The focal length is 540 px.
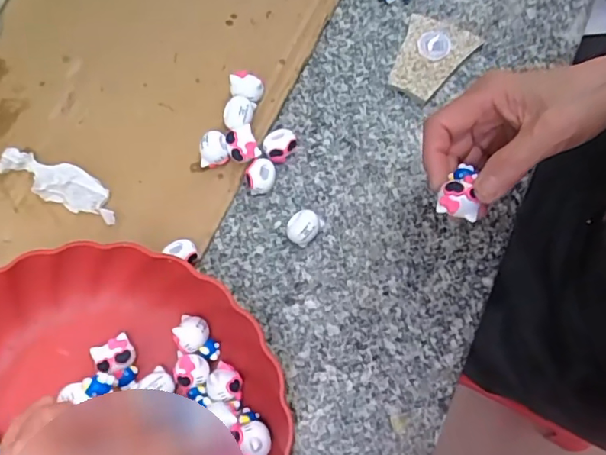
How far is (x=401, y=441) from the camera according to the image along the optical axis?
0.37 m

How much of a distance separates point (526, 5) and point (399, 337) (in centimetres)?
30.0

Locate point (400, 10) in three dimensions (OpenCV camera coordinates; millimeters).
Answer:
(82, -182, 457)

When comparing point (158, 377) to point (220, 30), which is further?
point (220, 30)

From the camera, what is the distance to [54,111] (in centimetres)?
43.6

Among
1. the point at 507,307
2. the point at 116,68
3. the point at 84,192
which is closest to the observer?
the point at 84,192

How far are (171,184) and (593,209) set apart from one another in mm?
367

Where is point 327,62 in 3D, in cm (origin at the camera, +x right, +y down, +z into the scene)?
(2.0, -13.5, 44.5)

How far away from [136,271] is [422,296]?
201mm

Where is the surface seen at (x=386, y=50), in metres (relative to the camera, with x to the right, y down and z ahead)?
(0.069, -0.146, 0.449)

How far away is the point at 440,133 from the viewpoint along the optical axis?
334 mm

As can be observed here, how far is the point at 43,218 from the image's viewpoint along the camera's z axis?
0.41m

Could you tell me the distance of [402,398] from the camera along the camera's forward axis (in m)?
0.38

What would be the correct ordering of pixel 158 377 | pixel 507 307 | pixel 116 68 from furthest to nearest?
pixel 507 307 → pixel 116 68 → pixel 158 377

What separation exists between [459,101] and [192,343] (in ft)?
0.75

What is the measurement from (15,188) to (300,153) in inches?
8.61

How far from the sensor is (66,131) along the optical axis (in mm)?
432

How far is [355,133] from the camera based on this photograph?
0.43 metres

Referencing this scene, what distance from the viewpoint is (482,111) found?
0.33 m

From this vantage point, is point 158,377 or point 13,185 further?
point 13,185

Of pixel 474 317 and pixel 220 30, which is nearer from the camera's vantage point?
pixel 474 317

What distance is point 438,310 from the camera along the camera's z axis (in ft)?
1.28
